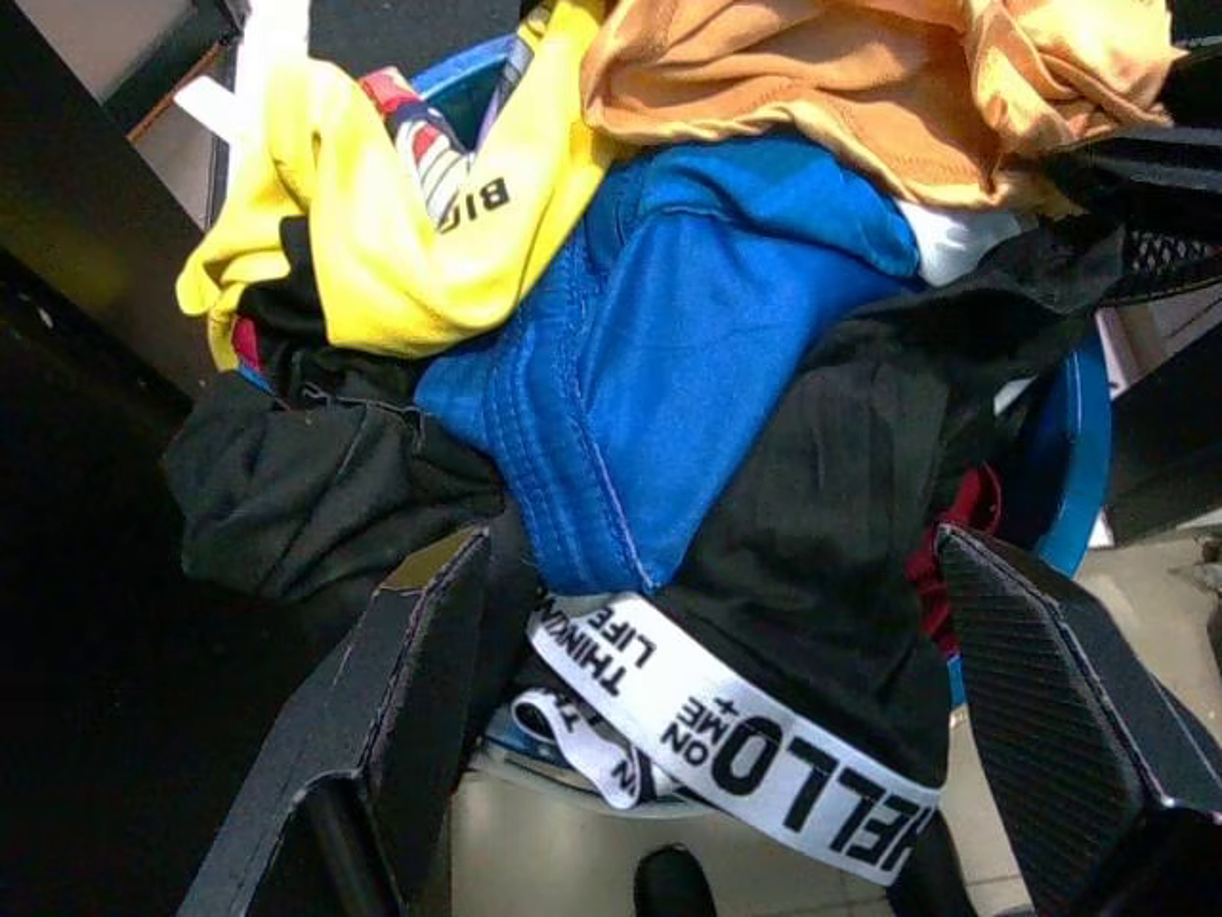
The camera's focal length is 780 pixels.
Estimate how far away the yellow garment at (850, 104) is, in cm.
22.7
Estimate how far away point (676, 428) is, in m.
0.221
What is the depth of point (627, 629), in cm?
21.8
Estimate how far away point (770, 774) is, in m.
0.210
